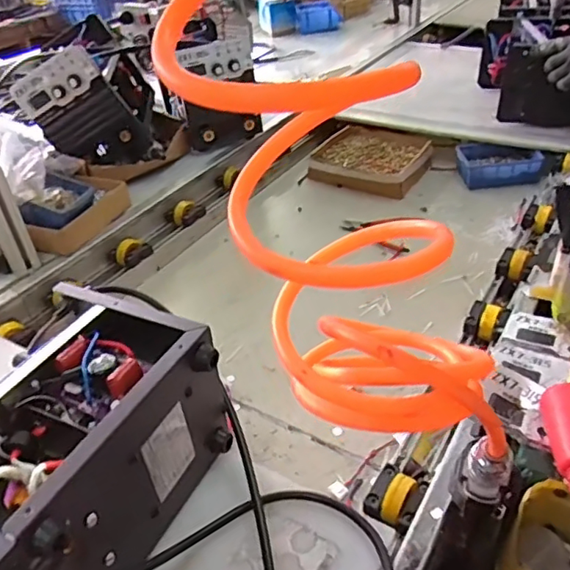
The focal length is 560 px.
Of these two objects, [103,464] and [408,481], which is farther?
[408,481]

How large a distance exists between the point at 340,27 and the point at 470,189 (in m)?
0.899

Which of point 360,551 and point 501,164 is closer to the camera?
point 360,551

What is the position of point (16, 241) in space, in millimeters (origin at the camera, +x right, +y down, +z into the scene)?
(-380, -62, 794)

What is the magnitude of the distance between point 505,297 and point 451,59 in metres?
0.931

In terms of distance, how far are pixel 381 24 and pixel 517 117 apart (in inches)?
30.35

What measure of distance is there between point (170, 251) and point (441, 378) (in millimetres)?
758

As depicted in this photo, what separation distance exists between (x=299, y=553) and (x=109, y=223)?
2.015ft

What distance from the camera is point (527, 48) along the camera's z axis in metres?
1.024

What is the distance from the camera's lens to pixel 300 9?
1774mm

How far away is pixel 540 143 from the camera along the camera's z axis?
109.3 cm

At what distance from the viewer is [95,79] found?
0.936 m

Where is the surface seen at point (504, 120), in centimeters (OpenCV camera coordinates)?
(45.8, -34.3, 117.2)

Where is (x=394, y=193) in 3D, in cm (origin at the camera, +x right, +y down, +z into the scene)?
(21.4, -17.8, 109.5)

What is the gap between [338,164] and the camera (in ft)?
3.742

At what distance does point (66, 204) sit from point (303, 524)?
61.1 centimetres

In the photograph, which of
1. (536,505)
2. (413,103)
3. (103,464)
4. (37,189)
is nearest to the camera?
(103,464)

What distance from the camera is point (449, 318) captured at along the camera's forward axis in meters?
0.814

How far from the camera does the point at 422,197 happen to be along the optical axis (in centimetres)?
108.1

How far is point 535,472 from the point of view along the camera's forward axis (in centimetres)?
51.0

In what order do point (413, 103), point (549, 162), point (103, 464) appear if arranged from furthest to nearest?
point (413, 103) > point (549, 162) > point (103, 464)

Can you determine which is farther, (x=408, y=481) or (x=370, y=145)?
(x=370, y=145)

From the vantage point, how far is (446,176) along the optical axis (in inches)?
44.74
